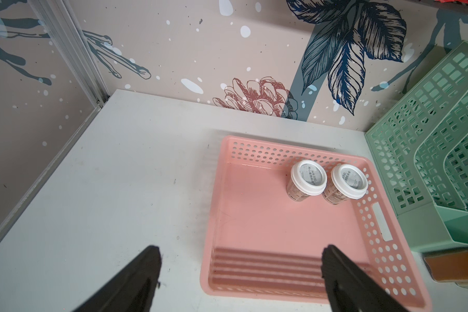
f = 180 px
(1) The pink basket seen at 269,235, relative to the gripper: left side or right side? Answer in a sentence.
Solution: To line up with the pink basket seen at 269,235, the gripper must shift right.
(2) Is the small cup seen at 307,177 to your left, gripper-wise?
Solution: No.
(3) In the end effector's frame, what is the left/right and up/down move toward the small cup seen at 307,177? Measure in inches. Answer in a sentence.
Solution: The in-plane displacement from the gripper axis to the small cup seen at 307,177 amounts to 5.4 in right and 4.6 in down.
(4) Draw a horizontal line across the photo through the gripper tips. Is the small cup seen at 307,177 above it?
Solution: Yes.
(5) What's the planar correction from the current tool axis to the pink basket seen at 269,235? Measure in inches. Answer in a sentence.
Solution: The sideways and vertical offset from the gripper's axis to the pink basket seen at 269,235 is 2.2 in right and 8.3 in down.
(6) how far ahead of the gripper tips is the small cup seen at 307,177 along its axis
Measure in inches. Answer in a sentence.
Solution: In the gripper's forward direction, the gap from the tips to the small cup seen at 307,177 measures 9.4 in.
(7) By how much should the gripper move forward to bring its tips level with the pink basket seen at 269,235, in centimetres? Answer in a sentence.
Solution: The along-axis distance from the fingertips to the pink basket seen at 269,235 works out to 18.0 cm.
